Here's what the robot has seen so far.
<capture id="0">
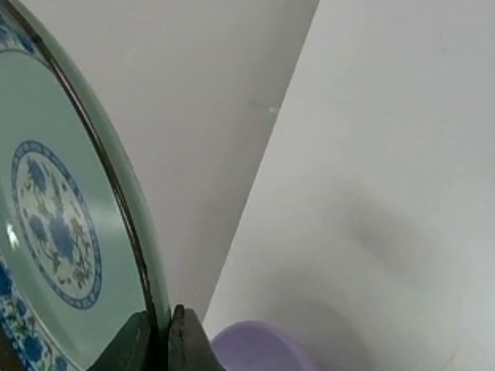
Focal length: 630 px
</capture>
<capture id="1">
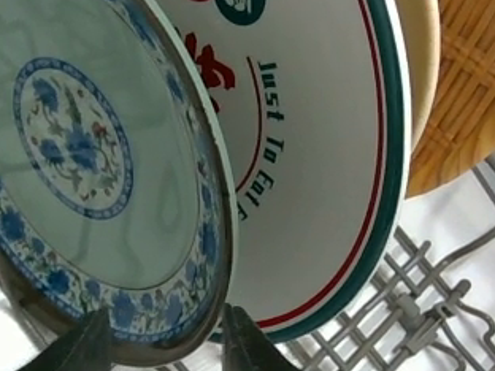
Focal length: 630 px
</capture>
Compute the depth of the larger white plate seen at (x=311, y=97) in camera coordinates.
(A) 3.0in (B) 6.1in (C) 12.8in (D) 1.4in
B
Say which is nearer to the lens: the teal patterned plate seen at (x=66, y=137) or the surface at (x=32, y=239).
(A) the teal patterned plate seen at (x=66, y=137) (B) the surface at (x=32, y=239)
A
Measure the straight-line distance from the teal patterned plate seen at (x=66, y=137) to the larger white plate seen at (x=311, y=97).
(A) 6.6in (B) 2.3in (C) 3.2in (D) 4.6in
C
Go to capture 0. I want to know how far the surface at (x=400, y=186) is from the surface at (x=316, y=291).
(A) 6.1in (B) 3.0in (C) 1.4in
B
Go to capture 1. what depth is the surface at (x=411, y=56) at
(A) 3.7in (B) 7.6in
B
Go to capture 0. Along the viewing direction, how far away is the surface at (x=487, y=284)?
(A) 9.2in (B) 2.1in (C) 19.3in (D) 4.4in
A
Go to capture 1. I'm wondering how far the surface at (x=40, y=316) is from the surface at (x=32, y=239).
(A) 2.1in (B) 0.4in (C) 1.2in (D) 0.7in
C
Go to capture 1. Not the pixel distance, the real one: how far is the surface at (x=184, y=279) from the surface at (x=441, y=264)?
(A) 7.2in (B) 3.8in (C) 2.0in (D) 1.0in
A
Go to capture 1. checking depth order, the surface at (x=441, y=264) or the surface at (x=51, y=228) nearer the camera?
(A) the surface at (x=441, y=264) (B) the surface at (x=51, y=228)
B
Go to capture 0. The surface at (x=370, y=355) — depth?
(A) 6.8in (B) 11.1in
B
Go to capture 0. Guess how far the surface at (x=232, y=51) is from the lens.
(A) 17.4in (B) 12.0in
A
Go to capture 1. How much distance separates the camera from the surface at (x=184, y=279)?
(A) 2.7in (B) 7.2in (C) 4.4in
B
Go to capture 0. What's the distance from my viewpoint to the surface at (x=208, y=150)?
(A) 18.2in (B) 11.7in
A
